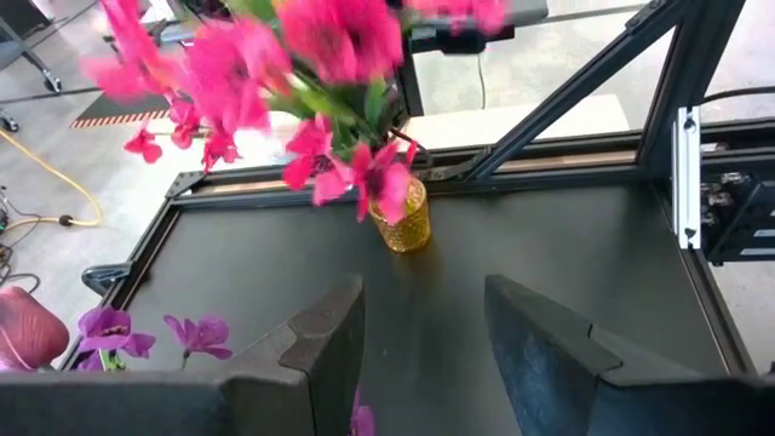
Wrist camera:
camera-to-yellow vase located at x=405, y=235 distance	48.6 cm
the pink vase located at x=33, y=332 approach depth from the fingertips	6.5 cm
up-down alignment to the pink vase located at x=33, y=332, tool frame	6.2 cm down
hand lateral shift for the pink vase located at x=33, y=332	18.8 cm left
